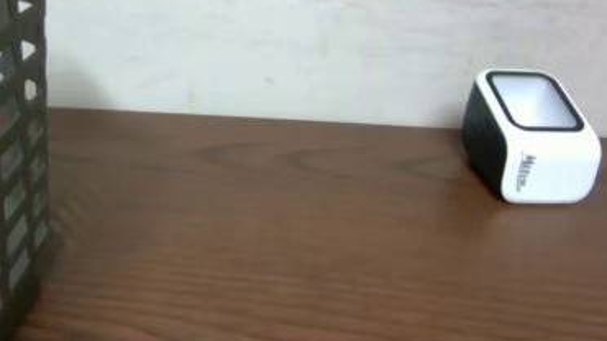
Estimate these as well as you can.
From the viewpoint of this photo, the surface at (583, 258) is forty-four centimetres away.
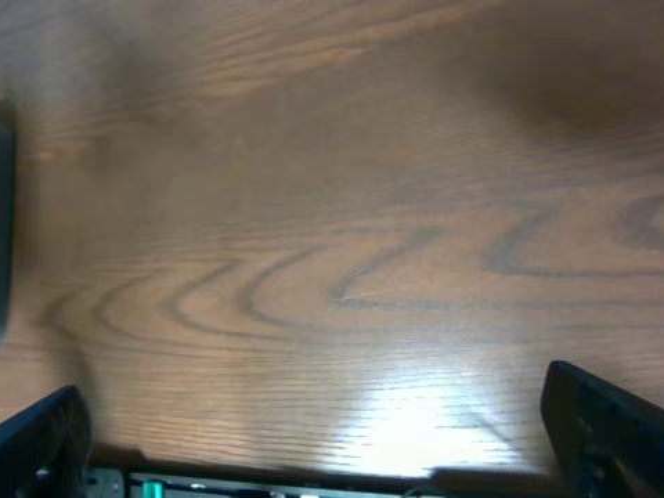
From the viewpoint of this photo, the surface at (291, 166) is forty-four centimetres away.
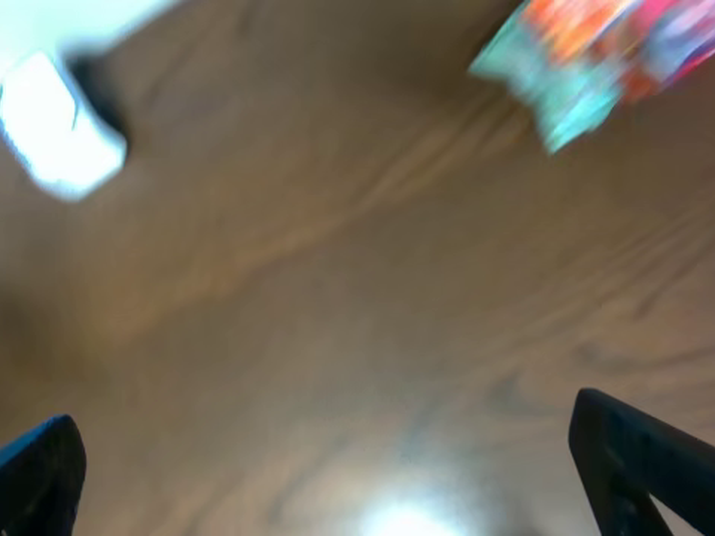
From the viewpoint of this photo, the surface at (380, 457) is forty-three centimetres away.
